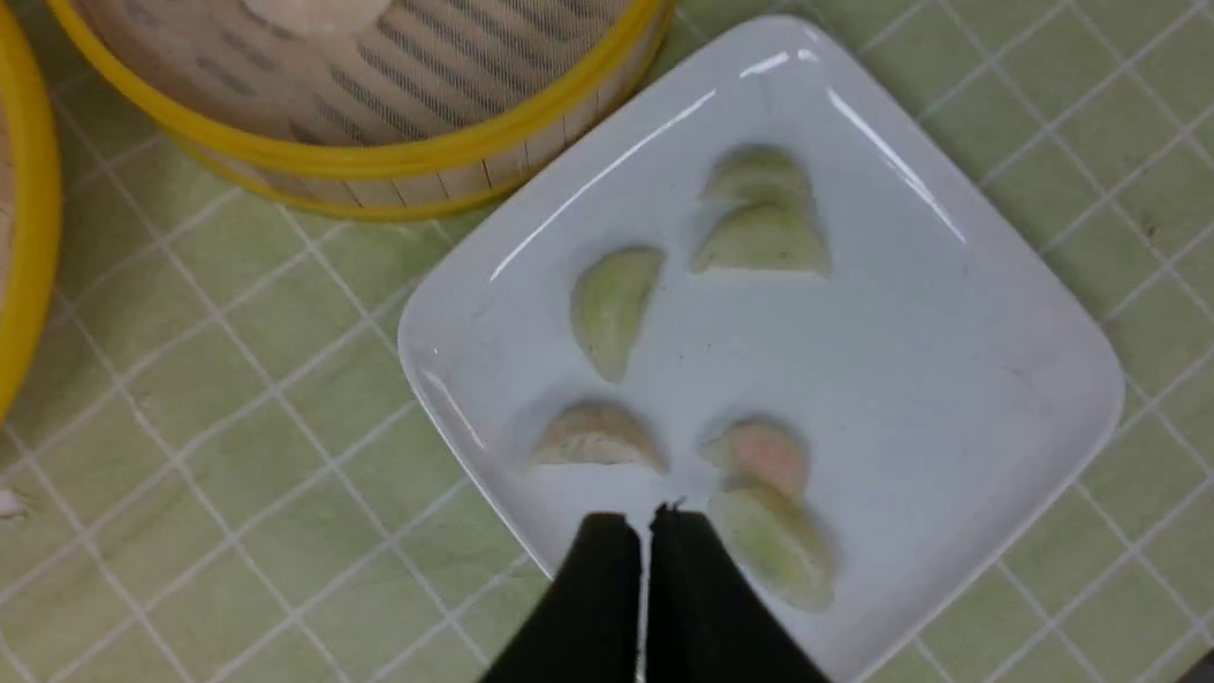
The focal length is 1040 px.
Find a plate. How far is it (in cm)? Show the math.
Pixel: (928, 358)
Opposite edges: (560, 158), (954, 594)
Span in the image = √((954 − 560)² + (594 − 158)²) = 588 px
Real span ≈ 23.7 cm
Depth = focal length × real span ÷ span in the image = 1040 × 23.7 ÷ 588 = 41.9 cm
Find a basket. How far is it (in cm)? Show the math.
Pixel: (396, 122)
Opposite edges: (90, 61), (650, 61)
Span in the image = 650 − 90 = 560 px
Real span ≈ 20.7 cm
Depth = focal length × real span ÷ span in the image = 1040 × 20.7 ÷ 560 = 38.4 cm
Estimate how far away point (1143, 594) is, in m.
0.433
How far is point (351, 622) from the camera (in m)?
0.414
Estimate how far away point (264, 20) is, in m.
0.410
